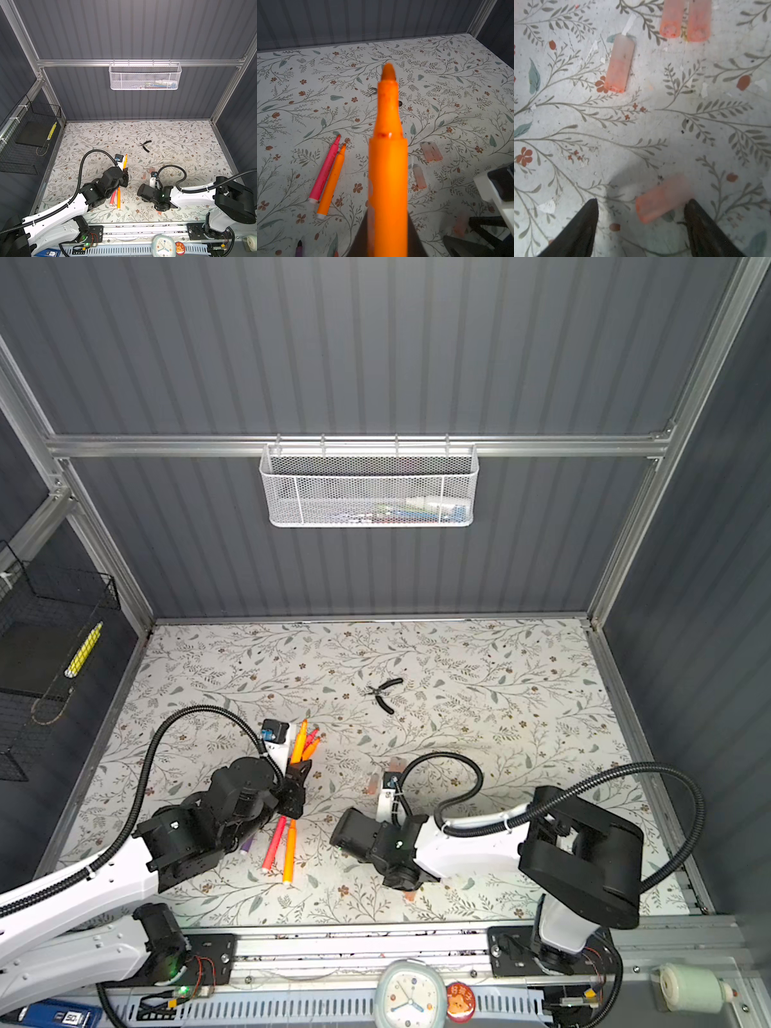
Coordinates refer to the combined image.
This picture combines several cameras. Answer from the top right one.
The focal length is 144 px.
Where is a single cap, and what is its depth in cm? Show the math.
Pixel: (620, 64)
Edge pixels: (613, 91), (626, 36)
Span in pixels = √((626 − 613)² + (91 − 36)²) = 57 px
Actual span ≈ 4.1 cm
Depth = focal length × actual span ÷ span in pixels = 144 × 4.1 ÷ 57 = 10.4 cm
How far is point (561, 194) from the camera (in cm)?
11.3
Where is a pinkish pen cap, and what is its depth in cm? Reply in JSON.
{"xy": [663, 198], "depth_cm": 10.0}
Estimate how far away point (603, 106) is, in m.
0.114
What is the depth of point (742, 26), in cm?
10.2
